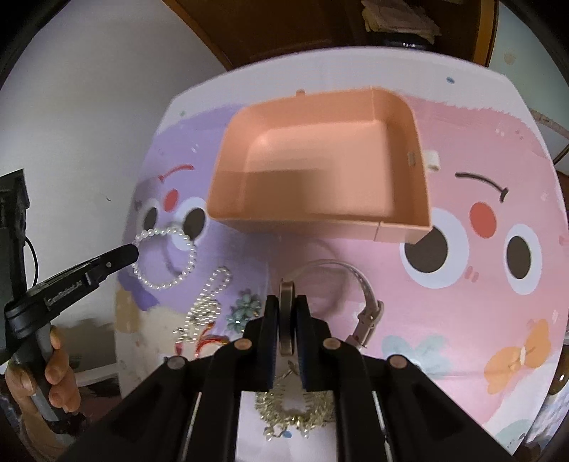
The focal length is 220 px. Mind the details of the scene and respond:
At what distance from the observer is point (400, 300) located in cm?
15.3

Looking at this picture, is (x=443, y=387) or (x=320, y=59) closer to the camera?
(x=443, y=387)

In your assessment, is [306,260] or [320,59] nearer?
[306,260]

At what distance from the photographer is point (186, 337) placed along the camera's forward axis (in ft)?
0.714

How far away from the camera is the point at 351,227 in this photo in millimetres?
141

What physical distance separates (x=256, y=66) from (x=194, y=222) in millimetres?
278

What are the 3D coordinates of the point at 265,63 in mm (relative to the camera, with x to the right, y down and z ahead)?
(-32, -298, 263)

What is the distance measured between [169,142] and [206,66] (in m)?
1.121

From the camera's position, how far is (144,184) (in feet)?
1.008

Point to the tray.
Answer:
[409,224]

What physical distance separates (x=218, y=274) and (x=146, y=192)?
214 millimetres

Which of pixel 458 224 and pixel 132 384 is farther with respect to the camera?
pixel 132 384

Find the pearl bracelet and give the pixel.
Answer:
[167,259]

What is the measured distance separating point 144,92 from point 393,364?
3.694 feet

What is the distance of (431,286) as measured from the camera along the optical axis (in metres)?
0.145

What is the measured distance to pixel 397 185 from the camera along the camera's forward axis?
16.7cm

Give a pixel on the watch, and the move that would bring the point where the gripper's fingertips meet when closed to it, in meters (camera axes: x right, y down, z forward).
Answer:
(286, 316), offset (0.000, 0.001, -0.020)

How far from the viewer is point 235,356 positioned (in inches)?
2.85

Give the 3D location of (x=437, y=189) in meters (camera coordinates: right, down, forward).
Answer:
(0.136, -0.049, 0.155)

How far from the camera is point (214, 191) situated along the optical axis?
19.0 cm
